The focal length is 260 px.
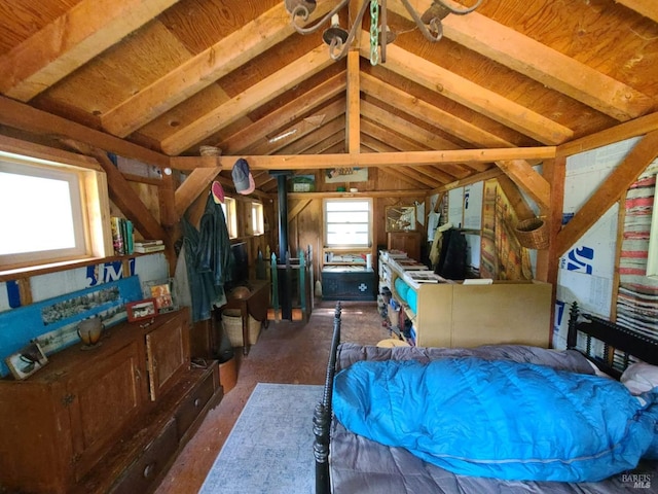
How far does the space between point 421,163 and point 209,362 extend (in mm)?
2614

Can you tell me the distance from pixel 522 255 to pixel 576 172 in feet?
2.72

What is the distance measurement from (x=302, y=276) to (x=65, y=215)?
2735mm

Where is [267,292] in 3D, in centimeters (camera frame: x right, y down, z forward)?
(-92, 69, 386)

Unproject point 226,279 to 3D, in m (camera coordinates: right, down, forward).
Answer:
(-1.13, 0.36, 2.82)

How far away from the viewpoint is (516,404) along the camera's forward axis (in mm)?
1106

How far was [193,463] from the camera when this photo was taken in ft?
5.60

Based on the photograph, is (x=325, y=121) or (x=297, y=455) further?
(x=325, y=121)

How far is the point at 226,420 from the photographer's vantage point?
82.0 inches

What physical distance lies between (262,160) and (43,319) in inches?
71.1

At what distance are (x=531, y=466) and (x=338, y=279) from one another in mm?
3908

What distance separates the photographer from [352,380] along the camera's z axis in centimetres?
136

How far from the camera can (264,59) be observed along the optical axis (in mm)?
1800

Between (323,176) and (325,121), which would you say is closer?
(325,121)

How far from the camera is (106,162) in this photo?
1.72m

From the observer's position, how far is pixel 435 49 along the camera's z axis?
1698mm

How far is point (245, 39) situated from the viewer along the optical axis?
1.47 m

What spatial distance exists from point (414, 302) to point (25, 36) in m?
2.88

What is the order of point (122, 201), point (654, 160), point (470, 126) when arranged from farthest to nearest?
point (470, 126), point (122, 201), point (654, 160)

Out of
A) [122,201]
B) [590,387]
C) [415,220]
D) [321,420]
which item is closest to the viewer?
[321,420]

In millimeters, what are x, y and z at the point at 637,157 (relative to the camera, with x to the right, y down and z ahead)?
(1814, -522, 1506)

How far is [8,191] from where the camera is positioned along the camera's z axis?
4.25 feet

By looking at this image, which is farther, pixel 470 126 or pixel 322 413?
pixel 470 126
